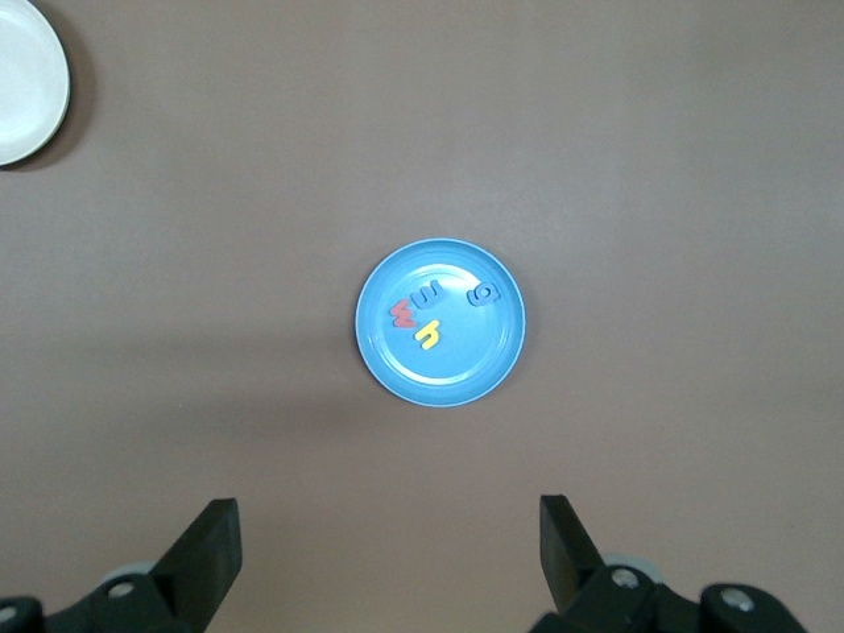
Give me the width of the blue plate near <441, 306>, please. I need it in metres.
0.197 metres

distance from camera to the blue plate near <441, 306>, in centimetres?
60.9 centimetres

